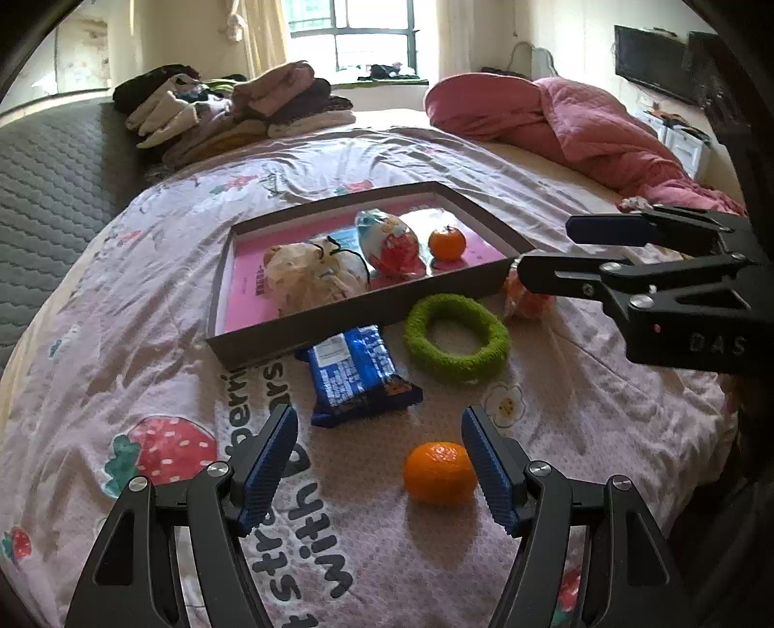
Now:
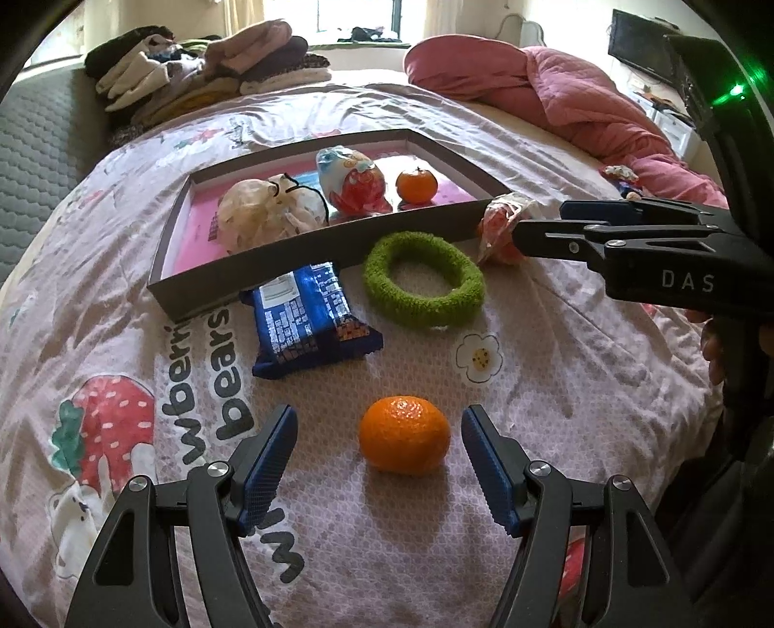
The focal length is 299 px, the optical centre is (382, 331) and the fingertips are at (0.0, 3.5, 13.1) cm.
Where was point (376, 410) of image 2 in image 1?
[418, 454]
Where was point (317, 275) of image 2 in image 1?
[365, 338]
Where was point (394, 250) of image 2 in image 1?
[430, 312]
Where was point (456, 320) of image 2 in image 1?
[485, 374]
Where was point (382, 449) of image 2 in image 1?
[421, 485]
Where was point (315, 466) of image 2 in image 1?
[364, 500]
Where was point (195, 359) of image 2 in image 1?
[253, 407]
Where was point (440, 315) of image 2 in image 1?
[471, 372]
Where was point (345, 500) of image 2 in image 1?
[390, 527]
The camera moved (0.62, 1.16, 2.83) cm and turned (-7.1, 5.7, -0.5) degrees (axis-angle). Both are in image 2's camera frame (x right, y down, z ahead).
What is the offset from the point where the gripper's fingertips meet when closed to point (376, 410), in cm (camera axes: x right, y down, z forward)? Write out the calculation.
Match in image 1: (418, 454)
Lens distortion: too large to triangulate
Depth: about 12.8 cm
Right of the camera = (x - centre x) * depth / focal length = (376 - 382) * 12.8 / 299 = -0.3 cm
Down from the camera = (y - centre y) * depth / focal length = (410 - 331) * 12.8 / 299 = 3.4 cm
Offset = (right, down, depth) - fingertips = (-0.3, 3.4, 12.8) - (0.0, 3.5, 13.1) = (-0.3, -0.1, -0.3) cm
Between the fingers? yes
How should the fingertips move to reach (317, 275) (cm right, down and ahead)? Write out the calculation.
Match in image 1: (365, 338)
Lens distortion: too large to triangulate
Depth: about 16.5 cm
Right of the camera: about -3.7 cm
Down from the camera: about -3.2 cm
Offset = (right, down, depth) - fingertips = (-3.7, -3.2, 16.5) - (0.0, 3.5, 13.1) = (-3.7, -6.7, 3.4) cm
Between the fingers? no
